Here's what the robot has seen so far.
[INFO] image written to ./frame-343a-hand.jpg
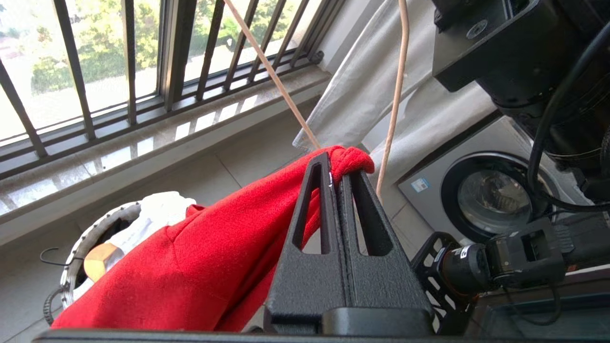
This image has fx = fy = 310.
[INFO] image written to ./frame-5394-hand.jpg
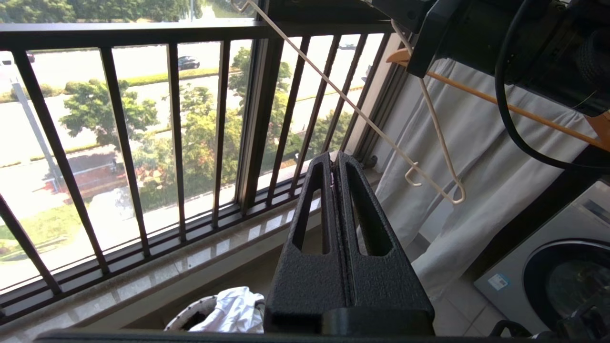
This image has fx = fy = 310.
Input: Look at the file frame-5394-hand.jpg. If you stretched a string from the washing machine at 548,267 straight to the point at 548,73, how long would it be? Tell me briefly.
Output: Best guess: 150.7 centimetres.
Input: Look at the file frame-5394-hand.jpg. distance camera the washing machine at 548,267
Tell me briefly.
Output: The washing machine at 548,267 sits about 134.8 centimetres away.
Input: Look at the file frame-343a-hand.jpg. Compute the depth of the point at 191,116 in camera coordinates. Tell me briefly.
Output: Around 125.1 centimetres.
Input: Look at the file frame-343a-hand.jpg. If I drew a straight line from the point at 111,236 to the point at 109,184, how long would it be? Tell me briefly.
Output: Roughly 26.9 centimetres in a straight line.
